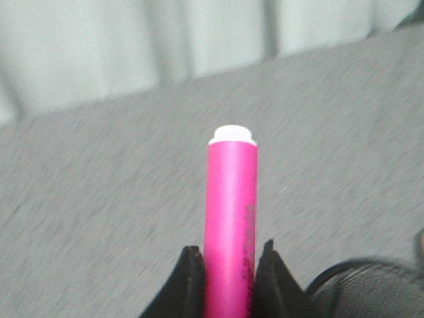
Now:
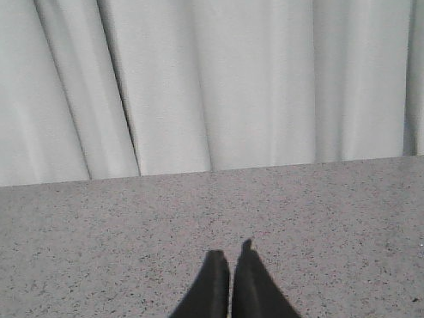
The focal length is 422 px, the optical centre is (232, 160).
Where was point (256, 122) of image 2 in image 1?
[58, 45]
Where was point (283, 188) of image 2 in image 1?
[114, 134]
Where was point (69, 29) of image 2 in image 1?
out of view
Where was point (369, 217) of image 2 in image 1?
hidden
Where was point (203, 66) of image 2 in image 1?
out of view
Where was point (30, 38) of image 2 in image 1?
out of view
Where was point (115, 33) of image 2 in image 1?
out of view
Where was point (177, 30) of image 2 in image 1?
out of view
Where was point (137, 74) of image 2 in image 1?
out of view
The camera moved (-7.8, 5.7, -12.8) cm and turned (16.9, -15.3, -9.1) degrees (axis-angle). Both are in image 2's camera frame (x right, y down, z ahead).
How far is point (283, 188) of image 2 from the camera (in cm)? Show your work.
In image 1: (114, 134)
Lens distortion: small
Corrected for the turn = (114, 134) rotated by (-16.9, 15.3, 9.1) degrees = (224, 250)
Disparity in y = 250 - 188 = 62 px
Pixels from centre = 250 - 160 = 90 px
Depth = (focal length × move down - pixels from centre × move ahead) / disparity = (422 × 5.7 - 90 × (-12.8)) / 62 = (2405.4 - (-1152)) / 62 = 3557.4 / 62 = 57.4 cm
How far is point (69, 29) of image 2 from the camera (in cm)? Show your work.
In image 1: out of view, so can't triangulate
Estimated depth ≈ 51.5 cm
